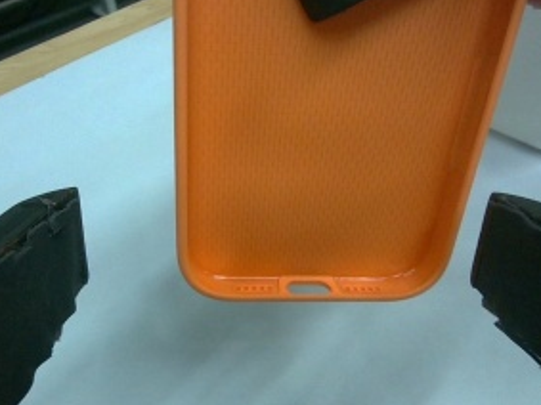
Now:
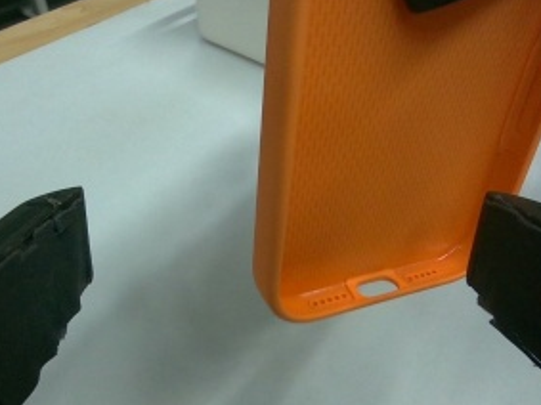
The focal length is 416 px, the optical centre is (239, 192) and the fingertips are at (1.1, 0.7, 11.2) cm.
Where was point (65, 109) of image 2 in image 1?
[131, 105]
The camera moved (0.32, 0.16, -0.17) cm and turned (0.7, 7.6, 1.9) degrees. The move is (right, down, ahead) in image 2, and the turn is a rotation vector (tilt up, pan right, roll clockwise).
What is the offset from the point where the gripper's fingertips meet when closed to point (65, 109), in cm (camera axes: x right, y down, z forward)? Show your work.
In image 1: (131, 105)
Lens distortion: small
Corrected for the turn = (131, 105) rotated by (-0.7, -7.6, -1.9) degrees = (67, 111)
Disparity in x = 67 - 65 = 2 px, too small to triangulate
Estimated depth: about 30.9 cm
Right of the camera = (x - centre x) * depth / focal length = (65 - 239) * 30.9 / 416 = -12.9 cm
Down from the camera = (y - centre y) * depth / focal length = (109 - 192) * 30.9 / 416 = -6.2 cm
From the fingertips = (right, down, depth) - fingertips = (-12.9, -6.2, 30.9) - (1.1, 0.7, 11.2) = (-14.0, -6.9, 19.7) cm
Between the fingers? no
